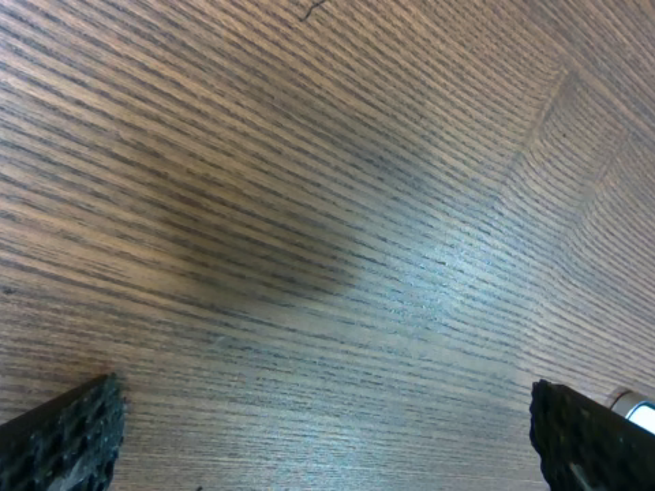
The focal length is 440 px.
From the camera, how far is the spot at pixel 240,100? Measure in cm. ~9.2 centimetres
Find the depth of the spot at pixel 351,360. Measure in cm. ~12.5 centimetres
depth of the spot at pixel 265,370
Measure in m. ~0.114 metres
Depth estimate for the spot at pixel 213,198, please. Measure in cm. ~9.6 centimetres
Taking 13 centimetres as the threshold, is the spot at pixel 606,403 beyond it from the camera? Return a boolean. true
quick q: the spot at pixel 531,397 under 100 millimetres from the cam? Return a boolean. false
